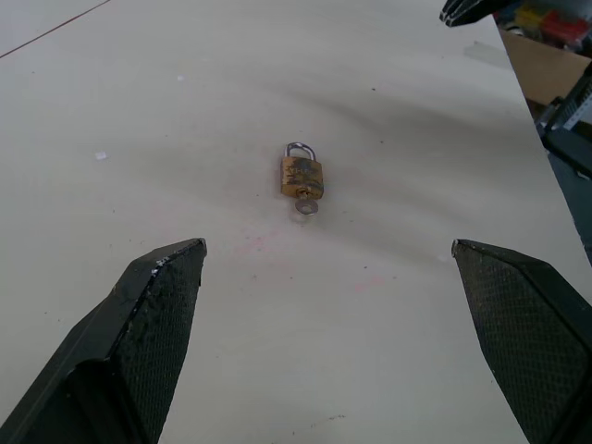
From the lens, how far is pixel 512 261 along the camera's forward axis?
7.8 cm

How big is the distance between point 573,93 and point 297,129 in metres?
1.267

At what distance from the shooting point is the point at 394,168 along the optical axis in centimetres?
21.5

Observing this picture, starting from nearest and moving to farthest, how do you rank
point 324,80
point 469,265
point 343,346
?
point 469,265 < point 343,346 < point 324,80

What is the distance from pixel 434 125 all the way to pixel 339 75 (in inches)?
3.13

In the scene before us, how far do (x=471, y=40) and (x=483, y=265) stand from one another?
0.403 metres

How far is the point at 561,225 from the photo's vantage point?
0.215m

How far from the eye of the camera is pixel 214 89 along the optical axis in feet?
0.745

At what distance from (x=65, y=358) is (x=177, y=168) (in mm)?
133

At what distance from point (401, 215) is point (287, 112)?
0.317 feet

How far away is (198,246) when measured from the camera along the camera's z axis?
0.096 metres

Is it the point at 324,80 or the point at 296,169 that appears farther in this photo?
the point at 324,80

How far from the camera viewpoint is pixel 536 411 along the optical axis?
6.8cm

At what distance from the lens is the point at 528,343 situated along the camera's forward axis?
0.069 meters

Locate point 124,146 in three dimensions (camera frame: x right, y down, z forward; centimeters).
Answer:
(-8.5, -3.8, 17.9)

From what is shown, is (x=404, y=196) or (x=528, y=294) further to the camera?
(x=404, y=196)

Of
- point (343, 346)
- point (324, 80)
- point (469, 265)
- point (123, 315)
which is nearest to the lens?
point (123, 315)

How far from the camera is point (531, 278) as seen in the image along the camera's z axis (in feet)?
0.236

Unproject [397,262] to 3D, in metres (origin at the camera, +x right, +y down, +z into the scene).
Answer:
(0.047, 0.018, 0.171)

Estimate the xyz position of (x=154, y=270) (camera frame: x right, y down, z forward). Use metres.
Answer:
(-0.028, 0.009, 0.072)

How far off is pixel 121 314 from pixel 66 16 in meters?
0.274

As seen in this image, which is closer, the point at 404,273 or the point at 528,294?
the point at 528,294

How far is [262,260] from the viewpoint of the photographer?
15.6cm
